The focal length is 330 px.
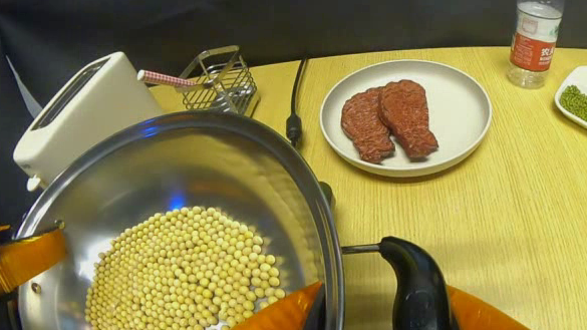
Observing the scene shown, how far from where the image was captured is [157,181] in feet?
0.84

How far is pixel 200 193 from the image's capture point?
0.25 metres

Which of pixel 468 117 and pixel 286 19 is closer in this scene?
pixel 468 117

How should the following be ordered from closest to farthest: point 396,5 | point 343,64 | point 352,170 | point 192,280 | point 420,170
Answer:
point 192,280 → point 420,170 → point 352,170 → point 396,5 → point 343,64

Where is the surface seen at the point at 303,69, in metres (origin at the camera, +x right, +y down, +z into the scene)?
(0.012, -0.186, 0.534)

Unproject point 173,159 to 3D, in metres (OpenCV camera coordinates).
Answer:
(-0.097, -0.004, 0.246)

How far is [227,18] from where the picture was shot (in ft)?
1.64

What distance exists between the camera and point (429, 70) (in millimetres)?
401

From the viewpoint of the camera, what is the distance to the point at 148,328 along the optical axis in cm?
18.7

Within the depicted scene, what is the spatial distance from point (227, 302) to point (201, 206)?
9.2 cm

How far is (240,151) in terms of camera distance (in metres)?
0.21

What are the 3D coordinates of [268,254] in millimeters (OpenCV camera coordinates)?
(-19, 67, 207)

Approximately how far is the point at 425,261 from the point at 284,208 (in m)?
0.10

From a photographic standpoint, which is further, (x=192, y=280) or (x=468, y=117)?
(x=468, y=117)

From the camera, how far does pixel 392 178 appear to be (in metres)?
0.33

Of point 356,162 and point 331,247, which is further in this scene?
point 356,162

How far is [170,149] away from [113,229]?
4.14 inches

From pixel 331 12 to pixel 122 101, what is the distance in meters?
0.36

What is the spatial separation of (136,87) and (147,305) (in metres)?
0.34

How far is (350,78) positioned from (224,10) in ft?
0.90

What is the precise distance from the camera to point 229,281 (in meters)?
0.20

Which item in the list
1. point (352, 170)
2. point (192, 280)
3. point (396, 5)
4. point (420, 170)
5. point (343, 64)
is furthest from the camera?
point (343, 64)

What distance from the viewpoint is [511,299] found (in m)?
0.20
